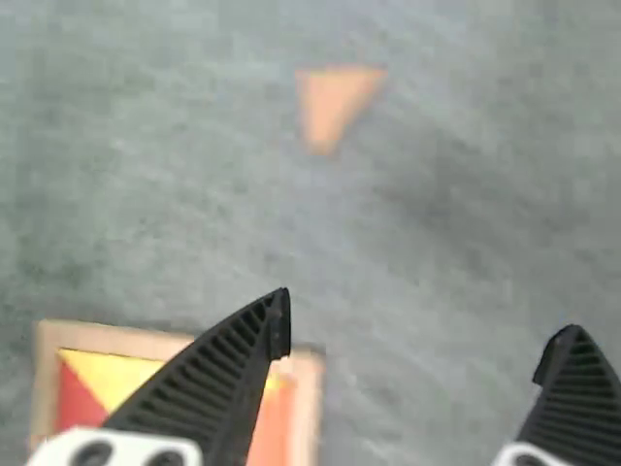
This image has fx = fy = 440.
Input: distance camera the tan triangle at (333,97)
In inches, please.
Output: The depth of the tan triangle at (333,97) is 7.7 in.
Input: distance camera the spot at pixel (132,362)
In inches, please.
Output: The depth of the spot at pixel (132,362) is 7.4 in.
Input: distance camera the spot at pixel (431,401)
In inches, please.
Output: The depth of the spot at pixel (431,401) is 7.6 in.
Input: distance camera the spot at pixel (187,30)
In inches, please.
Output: The depth of the spot at pixel (187,30) is 7.7 in.
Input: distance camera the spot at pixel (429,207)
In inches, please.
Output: The depth of the spot at pixel (429,207) is 7.6 in.
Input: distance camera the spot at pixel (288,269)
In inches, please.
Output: The depth of the spot at pixel (288,269) is 7.7 in.
